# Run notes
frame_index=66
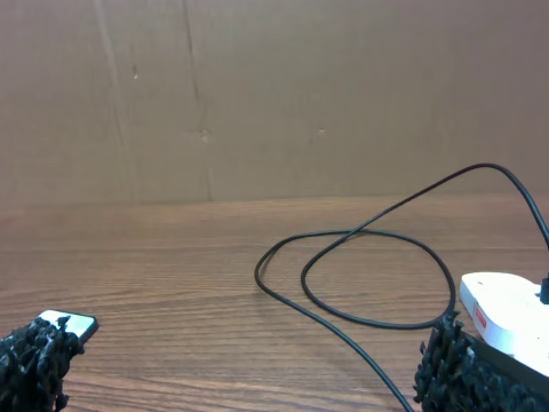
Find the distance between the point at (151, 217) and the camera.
about 60.6 centimeters
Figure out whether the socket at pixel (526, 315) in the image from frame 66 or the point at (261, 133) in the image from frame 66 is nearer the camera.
the socket at pixel (526, 315) in the image from frame 66
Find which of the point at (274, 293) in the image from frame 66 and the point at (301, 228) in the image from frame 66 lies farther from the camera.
the point at (301, 228) in the image from frame 66
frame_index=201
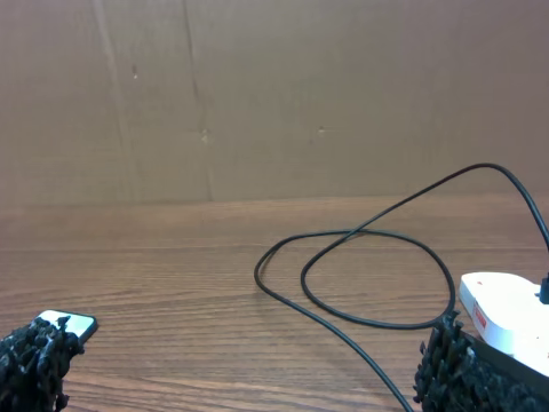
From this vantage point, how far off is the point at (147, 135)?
about 60.6 centimeters
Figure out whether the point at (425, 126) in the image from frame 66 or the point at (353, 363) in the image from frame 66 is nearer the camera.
the point at (353, 363) in the image from frame 66
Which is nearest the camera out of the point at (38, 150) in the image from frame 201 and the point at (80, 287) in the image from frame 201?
the point at (80, 287) in the image from frame 201
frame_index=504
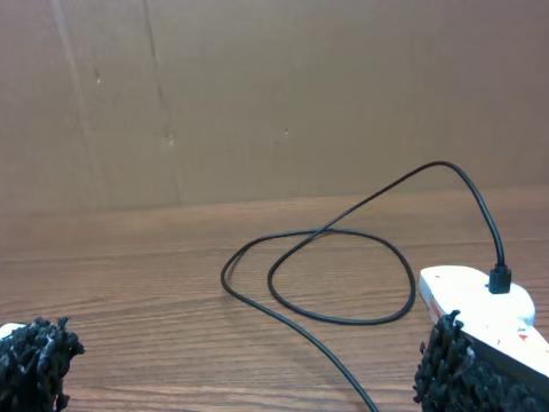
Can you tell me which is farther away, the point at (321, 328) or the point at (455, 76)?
the point at (455, 76)
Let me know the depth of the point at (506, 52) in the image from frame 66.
about 51.2 centimeters
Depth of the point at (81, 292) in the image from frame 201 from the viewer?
about 43.2 centimeters
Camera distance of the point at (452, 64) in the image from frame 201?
about 52.3 centimeters
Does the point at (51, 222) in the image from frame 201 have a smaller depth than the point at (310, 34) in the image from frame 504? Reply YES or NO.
NO
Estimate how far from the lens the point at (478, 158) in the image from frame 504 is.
about 59.2 centimeters
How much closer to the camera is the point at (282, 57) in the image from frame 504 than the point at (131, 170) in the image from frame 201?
9.8 centimeters
